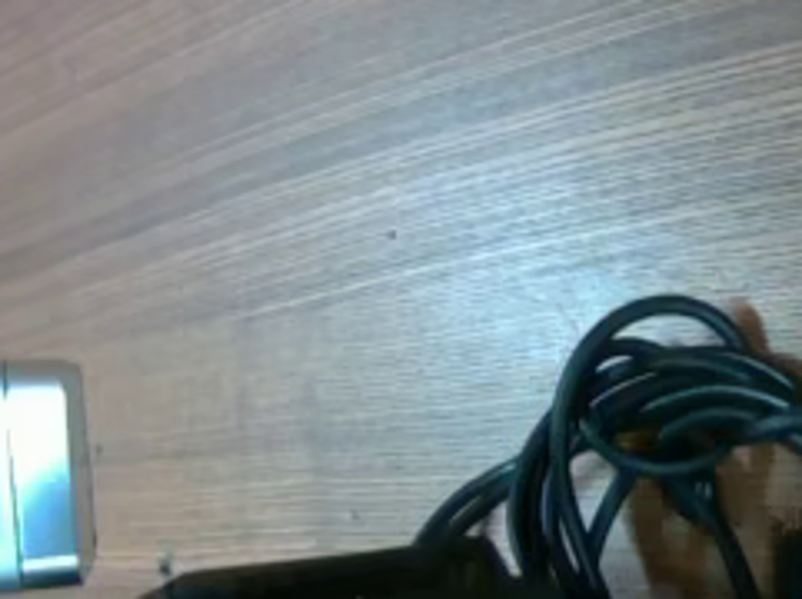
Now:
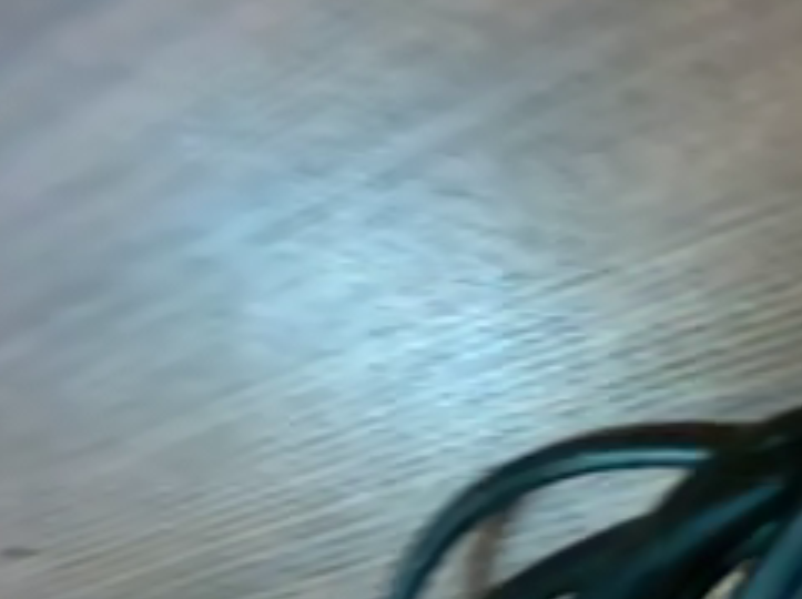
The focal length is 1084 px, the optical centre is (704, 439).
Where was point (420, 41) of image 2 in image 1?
out of view
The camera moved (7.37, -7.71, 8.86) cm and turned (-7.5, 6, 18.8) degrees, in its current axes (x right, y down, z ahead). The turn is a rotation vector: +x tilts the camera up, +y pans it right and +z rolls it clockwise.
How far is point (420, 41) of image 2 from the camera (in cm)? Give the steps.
In image 1: out of view, so can't triangulate
Depth by eye ≈ 15.5 cm
